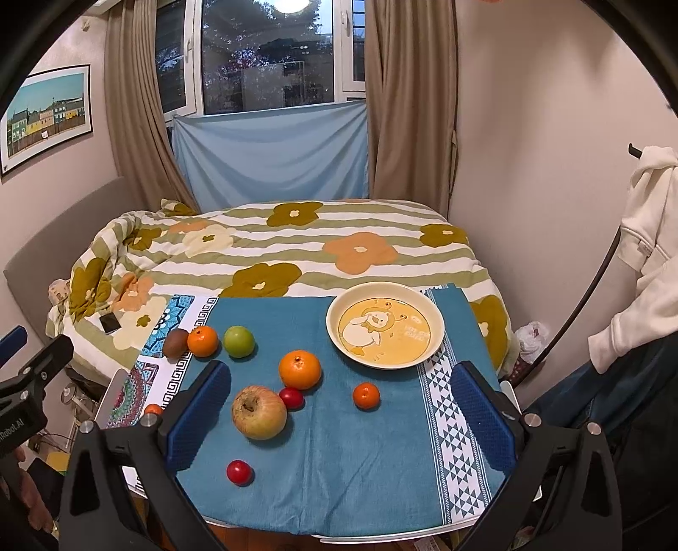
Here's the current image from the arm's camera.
how far is pixel 182,424 from pixel 377,277 in real life
=> About 33.0 inches.
Guess how far pixel 182,424 is from the lens.
=> About 2.6 inches.
the camera and pixel 271,265 more than 70 inches apart?
=> No.
